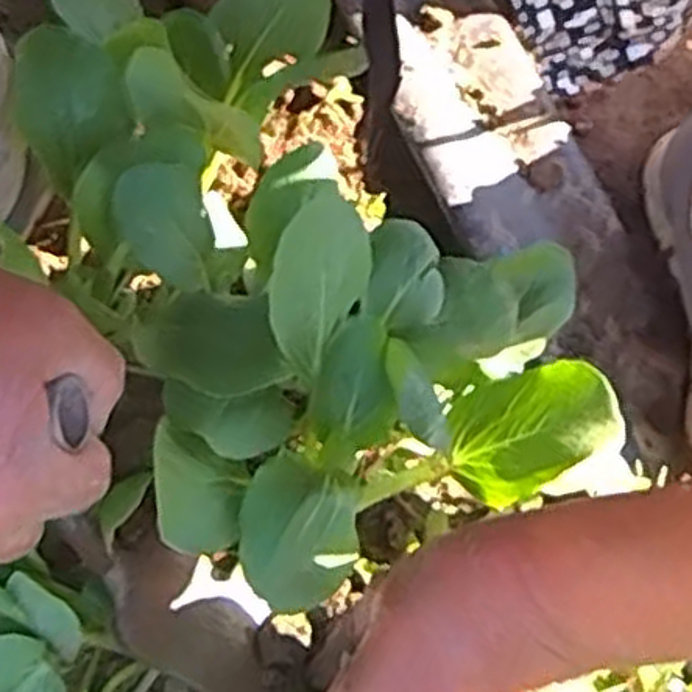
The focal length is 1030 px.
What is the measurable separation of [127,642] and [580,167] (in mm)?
356

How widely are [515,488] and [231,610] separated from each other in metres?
0.13

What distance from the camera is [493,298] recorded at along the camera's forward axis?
444 mm

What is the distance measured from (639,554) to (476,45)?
37.9 cm

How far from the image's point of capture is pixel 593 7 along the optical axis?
0.35m

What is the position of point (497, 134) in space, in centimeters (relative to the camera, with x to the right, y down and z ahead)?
(8.6, -12.0, 57.9)

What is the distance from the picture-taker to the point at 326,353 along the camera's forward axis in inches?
16.09

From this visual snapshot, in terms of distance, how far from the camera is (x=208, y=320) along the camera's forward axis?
40.5 centimetres

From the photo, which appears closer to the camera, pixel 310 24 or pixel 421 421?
pixel 421 421

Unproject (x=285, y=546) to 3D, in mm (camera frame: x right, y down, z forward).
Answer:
(-21, 71, 365)

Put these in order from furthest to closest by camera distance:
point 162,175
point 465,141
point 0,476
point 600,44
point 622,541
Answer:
point 465,141 > point 162,175 > point 600,44 > point 622,541 > point 0,476

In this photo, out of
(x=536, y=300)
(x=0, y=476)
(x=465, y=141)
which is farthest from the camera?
(x=465, y=141)

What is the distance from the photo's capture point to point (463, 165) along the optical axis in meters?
0.56

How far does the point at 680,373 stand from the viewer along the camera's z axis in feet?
1.76

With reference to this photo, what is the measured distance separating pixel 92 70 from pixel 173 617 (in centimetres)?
22.4

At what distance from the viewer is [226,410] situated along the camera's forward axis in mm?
369

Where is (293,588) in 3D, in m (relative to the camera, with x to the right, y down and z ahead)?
(-0.019, 0.086, 0.366)

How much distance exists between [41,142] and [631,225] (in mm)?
320

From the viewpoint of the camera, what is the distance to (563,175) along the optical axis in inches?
22.64

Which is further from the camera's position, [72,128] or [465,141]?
[465,141]

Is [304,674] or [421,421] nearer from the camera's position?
[421,421]

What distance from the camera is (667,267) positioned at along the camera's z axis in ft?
1.83

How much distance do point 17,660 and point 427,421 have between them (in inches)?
6.62
